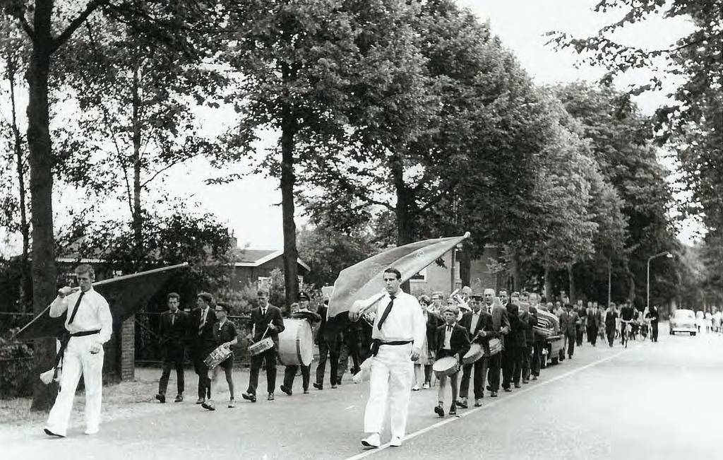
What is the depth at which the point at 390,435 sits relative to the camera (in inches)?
464

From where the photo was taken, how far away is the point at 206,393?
16.9 m

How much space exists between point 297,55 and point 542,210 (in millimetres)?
16972

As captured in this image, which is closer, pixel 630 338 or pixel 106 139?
pixel 106 139

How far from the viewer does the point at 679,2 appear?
1925cm

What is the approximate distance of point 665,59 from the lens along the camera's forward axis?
1991 cm

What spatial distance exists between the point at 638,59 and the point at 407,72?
784 centimetres

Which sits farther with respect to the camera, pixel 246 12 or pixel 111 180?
pixel 111 180

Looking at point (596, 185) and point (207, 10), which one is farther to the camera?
point (596, 185)

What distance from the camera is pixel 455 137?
1337 inches

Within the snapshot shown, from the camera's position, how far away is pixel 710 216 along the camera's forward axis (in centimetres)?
2944

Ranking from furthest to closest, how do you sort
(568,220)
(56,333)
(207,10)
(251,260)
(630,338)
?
(251,260) > (630,338) > (568,220) > (207,10) > (56,333)

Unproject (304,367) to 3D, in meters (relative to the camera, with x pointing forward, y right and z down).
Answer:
(18.00, -1.06, 2.56)

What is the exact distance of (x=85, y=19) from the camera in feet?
51.3

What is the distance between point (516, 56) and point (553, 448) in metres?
30.3

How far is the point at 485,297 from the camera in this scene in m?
16.6

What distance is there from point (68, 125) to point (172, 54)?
9390mm

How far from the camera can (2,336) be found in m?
17.4

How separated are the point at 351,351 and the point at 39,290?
7.69 meters

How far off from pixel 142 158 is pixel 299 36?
595cm

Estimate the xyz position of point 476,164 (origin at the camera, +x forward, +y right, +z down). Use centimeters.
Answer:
(3534, 423, -238)

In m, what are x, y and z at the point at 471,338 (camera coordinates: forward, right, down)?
(15.38, 1.76, 1.72)

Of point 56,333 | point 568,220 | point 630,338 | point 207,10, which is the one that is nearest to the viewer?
point 56,333
